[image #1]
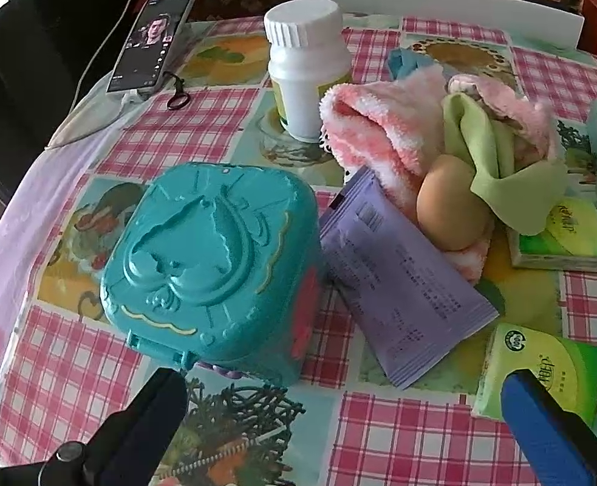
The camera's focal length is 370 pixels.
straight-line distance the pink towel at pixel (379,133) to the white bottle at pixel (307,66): 7.9cm
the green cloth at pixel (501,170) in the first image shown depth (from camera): 16.5cm
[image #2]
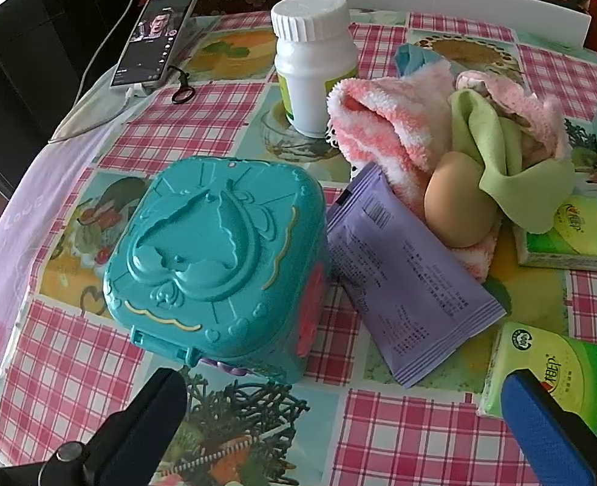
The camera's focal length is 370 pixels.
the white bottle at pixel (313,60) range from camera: 21.9cm
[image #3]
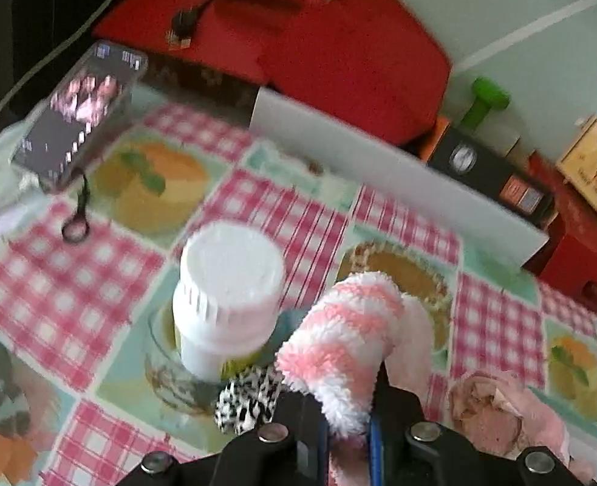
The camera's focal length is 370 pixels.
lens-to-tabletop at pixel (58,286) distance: 23.2cm
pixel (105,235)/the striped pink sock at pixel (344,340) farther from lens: Pixel (105,235)
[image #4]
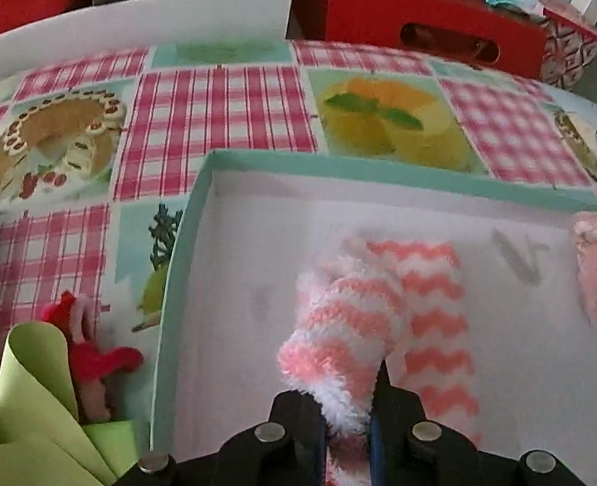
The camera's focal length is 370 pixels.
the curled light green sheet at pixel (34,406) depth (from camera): 10.1cm
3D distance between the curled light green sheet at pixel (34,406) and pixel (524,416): 21.2cm
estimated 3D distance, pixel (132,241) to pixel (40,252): 5.7cm
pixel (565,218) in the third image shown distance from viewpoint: 44.5cm
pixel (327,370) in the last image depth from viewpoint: 8.5cm
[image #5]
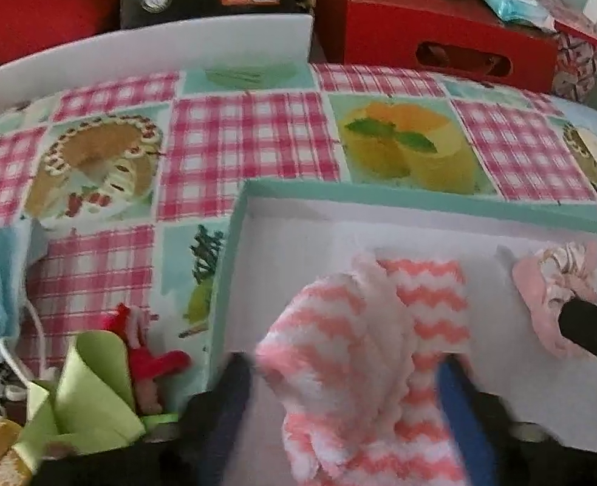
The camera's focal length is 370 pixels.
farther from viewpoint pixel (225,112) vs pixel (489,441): Pixel (225,112)
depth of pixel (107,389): 13.4cm
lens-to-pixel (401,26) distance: 37.4cm
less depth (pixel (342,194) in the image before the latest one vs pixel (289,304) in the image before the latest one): Pixel (289,304) in the image before the latest one
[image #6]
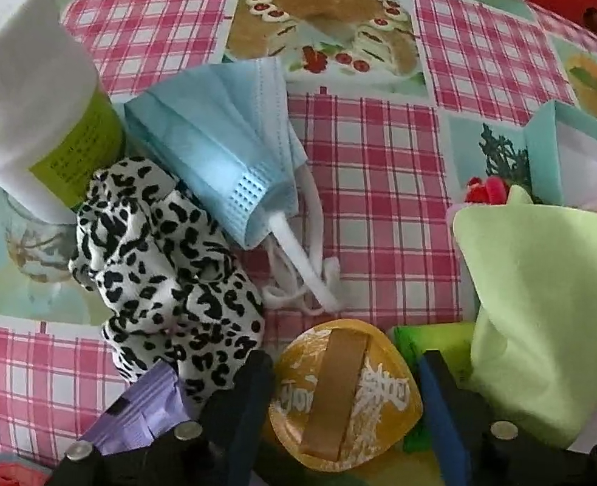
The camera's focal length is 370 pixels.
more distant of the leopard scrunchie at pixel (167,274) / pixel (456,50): Pixel (456,50)
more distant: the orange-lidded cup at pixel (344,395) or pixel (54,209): Pixel (54,209)
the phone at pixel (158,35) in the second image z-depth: 37.5cm
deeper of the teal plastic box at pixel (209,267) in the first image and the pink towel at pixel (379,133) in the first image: The pink towel
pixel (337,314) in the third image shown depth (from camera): 11.1cm
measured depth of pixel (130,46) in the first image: 38.3cm
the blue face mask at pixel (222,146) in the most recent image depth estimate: 12.4cm
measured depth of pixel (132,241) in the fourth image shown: 17.9cm
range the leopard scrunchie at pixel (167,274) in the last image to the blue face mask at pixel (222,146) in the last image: 4.6cm
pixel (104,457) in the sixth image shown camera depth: 7.2cm
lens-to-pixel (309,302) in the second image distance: 15.5cm
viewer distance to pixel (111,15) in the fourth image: 27.7cm
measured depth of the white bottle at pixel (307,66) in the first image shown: 22.3cm
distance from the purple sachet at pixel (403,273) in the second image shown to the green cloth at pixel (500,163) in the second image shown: 7.2cm
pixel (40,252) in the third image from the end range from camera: 16.9cm
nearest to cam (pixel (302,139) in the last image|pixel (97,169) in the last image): Pixel (97,169) in the last image
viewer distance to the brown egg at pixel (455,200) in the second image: 17.5cm
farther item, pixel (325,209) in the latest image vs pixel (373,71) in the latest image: Pixel (373,71) in the latest image
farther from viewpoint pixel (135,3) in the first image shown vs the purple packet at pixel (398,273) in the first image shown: Pixel (135,3) in the first image shown
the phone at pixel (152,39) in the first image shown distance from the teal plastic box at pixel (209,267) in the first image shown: 39.2cm
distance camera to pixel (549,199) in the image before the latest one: 25.5cm
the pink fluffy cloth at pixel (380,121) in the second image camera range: 18.0cm
